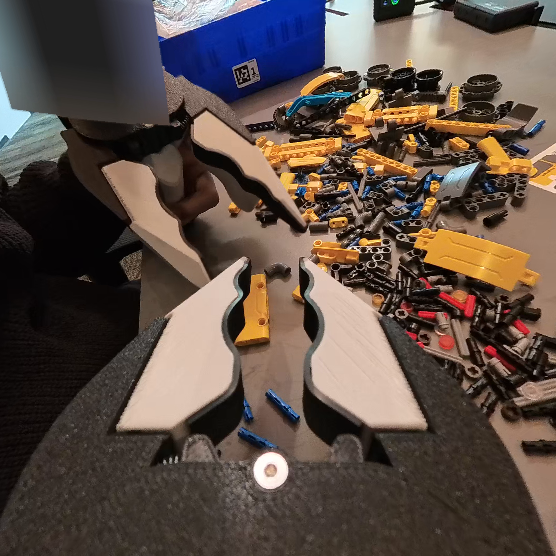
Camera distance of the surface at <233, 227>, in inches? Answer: Maybe 11.1 inches.
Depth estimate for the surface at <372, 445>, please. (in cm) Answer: I'd estimate 6.2 centimetres.
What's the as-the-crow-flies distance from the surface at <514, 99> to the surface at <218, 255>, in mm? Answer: I get 352 millimetres.
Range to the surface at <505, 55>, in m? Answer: The camera is 0.380 metres from the surface at <505, 55>.
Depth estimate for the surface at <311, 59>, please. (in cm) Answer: Roughly 49.1 centimetres from the viewpoint.
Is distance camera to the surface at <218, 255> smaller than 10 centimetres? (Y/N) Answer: N
